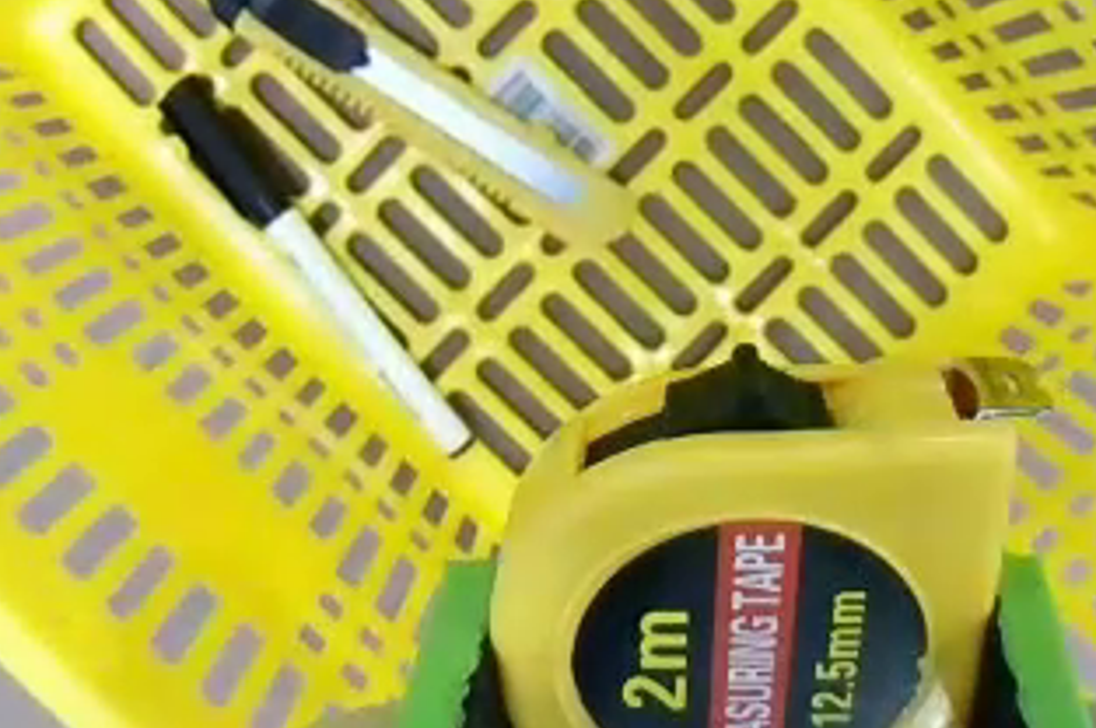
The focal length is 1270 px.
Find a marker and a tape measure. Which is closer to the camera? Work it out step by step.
Marker: pixel (225, 148), depth ≈ 34.5 cm
Tape measure: pixel (747, 572), depth ≈ 11.8 cm
Depths: 11.8 < 34.5
Answer: tape measure
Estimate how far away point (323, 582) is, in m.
0.27
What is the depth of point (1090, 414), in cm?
31.2
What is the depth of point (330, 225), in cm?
36.4
